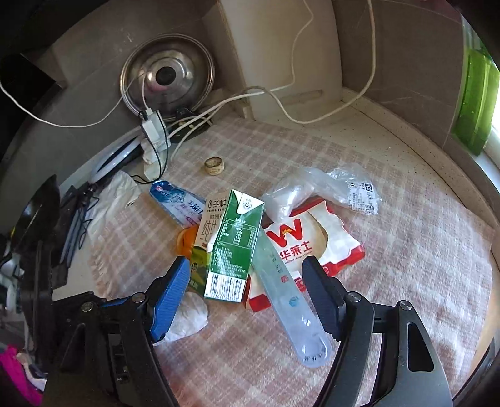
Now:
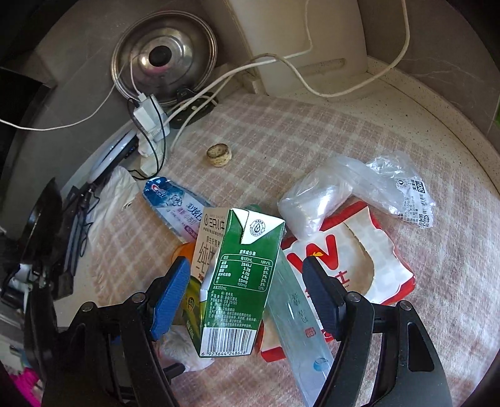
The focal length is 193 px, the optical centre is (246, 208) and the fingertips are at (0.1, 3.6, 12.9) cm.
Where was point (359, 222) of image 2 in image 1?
[318, 209]
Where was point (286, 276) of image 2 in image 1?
[266, 243]
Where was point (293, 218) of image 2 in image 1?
[270, 206]
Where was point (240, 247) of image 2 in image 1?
[236, 216]
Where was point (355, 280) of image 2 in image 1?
[316, 248]
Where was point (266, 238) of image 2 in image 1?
[253, 212]
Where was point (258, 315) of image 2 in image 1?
[246, 268]
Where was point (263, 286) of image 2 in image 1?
[250, 245]
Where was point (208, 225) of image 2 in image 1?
[212, 207]
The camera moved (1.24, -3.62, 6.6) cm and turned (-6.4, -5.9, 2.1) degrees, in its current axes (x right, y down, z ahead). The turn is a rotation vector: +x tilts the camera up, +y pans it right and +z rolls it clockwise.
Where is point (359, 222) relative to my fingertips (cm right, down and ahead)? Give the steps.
Match in image 1: (318, 209)
Lens distortion: significant, but it mostly cancels in the depth
With the camera's turn undone = (318, 209) rotated by (6.4, 5.9, -2.1) degrees = (342, 184)
Parallax in y = 184 - 222 = -38 px
Pixels from centre = 184 - 208 = -24 px
Depth = (focal length * move down - pixels from centre * move ahead) / parallax = (193 * (-3.62) - (-24) * 6.6) / (-38) = (-698.66 - (-158.4)) / (-38) = -540.26 / (-38) = 14.2 cm
Right of the camera: about 9.5 cm
Down from the camera: about 1.2 cm
From the fingertips = (right, down, depth) - fingertips = (9.5, 1.2, 14.2) - (0.1, 3.6, 12.9) = (9.4, -2.4, 1.3) cm
Between the fingers? no
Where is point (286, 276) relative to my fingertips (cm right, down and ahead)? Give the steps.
Match in image 1: (266, 243)
Lens distortion: small
With the camera's turn undone = (266, 243) rotated by (6.4, 5.9, -2.1) degrees = (287, 220)
Parallax in y = 220 - 276 = -56 px
Pixels from centre = 220 - 208 = 12 px
Depth = (focal length * move down - pixels from centre * move ahead) / parallax = (193 * (-3.62) - 12 * 6.6) / (-56) = (-698.66 - 79.2) / (-56) = -777.86 / (-56) = 13.9 cm
Right of the camera: about 3.0 cm
Down from the camera: about 5.2 cm
From the fingertips = (right, down, depth) - fingertips = (3.0, 5.2, 13.9) - (0.1, 3.6, 12.9) = (2.9, 1.6, 1.0) cm
Between the fingers? maybe
